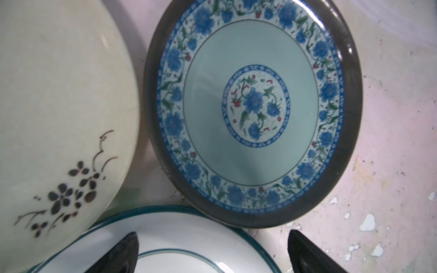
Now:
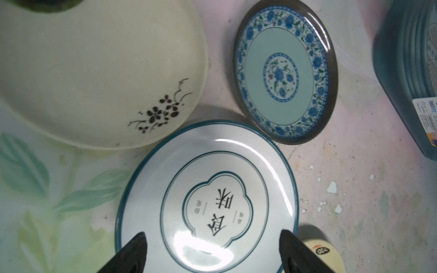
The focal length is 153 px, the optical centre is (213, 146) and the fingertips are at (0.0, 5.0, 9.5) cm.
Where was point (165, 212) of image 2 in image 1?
out of view
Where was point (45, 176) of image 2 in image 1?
out of view
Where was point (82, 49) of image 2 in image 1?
out of view
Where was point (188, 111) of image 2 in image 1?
[112, 187]
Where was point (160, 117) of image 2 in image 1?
[69, 202]
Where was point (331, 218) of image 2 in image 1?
[367, 265]
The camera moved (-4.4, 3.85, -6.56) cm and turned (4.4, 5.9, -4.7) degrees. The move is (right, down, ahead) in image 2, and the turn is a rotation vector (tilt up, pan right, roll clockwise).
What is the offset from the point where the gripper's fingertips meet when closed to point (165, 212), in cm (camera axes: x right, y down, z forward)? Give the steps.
Match in image 1: out of view, so can't triangulate
Depth ≈ 14.4 cm
Right of the camera ≈ -4.5 cm
Down from the camera ≈ 5.8 cm
Offset = (right, down, depth) - fingertips = (-4.5, 5.8, 14.4) - (0.0, 5.0, 9.5) = (-4.5, 0.8, 4.9) cm
Between the fingers? no
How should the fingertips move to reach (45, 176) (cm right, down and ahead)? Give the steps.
Match in image 1: out of view, so can't triangulate
Depth ≈ 11.4 cm
Right of the camera ≈ -12.6 cm
Down from the camera ≈ 2.1 cm
Offset = (right, down, depth) - fingertips = (-12.6, 2.1, 11.4) - (0.0, 5.0, 9.5) = (-12.6, -2.9, 1.9) cm
Between the fingers? no
